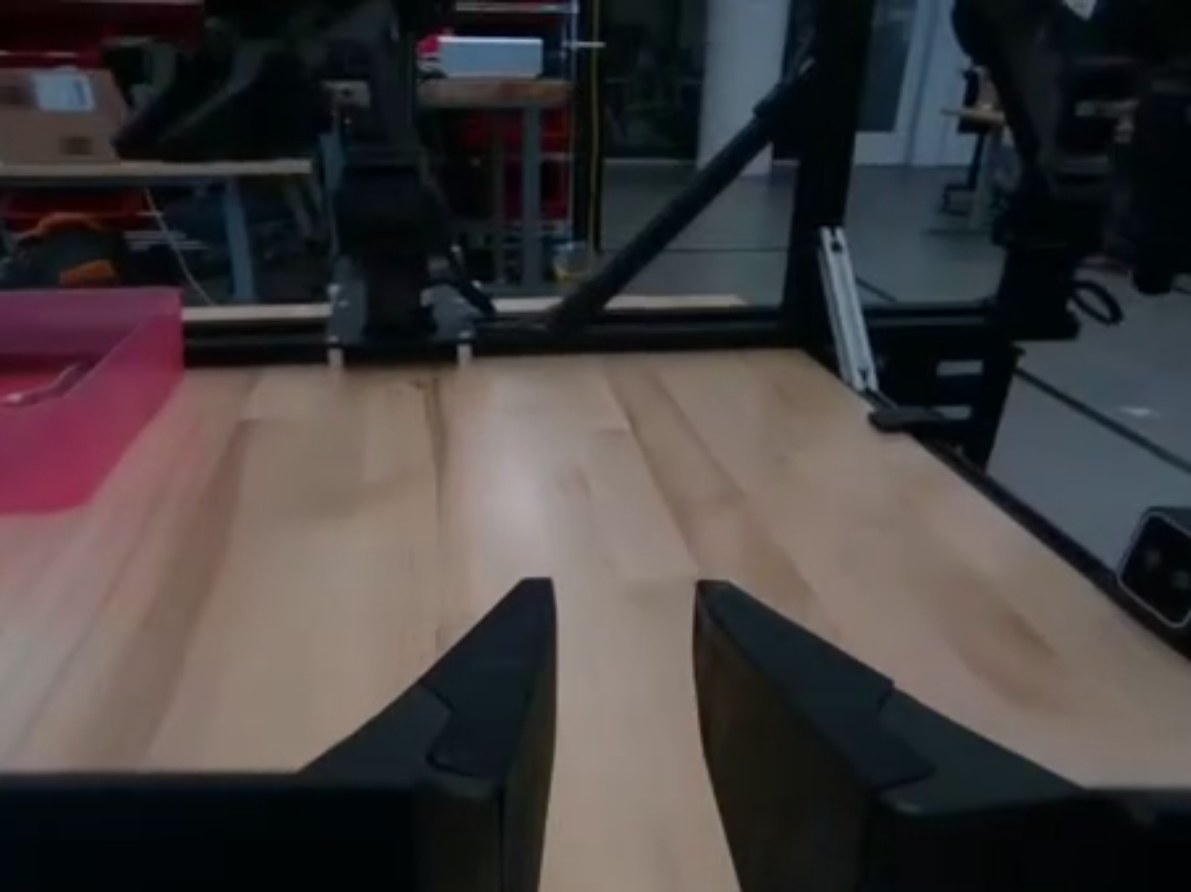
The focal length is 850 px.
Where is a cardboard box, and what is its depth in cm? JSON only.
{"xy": [56, 108], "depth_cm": 230.9}
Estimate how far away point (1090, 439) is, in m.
2.60
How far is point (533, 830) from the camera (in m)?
0.08
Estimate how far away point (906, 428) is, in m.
0.61
